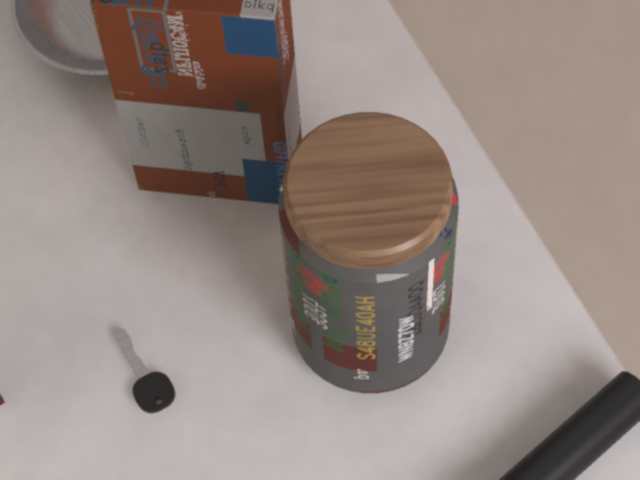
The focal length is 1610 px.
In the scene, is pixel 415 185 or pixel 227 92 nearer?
pixel 415 185

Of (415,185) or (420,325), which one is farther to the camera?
(420,325)

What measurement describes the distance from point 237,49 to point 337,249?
12.0cm

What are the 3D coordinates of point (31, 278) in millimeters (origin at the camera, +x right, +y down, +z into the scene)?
(-156, 21, 869)

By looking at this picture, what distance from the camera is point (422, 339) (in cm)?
78.6

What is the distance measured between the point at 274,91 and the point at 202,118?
1.96 inches

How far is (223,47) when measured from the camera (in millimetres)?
761

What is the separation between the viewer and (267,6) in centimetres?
74.0

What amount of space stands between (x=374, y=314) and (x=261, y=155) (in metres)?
0.14

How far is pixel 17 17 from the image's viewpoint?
3.033 ft

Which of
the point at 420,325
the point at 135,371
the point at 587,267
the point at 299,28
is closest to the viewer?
the point at 420,325

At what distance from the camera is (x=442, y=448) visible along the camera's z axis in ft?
2.67

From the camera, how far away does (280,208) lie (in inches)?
28.91

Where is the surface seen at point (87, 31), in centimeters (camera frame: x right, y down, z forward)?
(-13.6, -12.2, 94.3)

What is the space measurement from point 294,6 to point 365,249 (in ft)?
0.95

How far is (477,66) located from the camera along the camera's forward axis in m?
1.92

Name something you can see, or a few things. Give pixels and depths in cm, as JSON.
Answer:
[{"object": "box", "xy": [204, 93], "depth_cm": 79.8}, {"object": "key", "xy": [146, 380], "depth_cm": 83.3}]

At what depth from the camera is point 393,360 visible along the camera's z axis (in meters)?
0.79
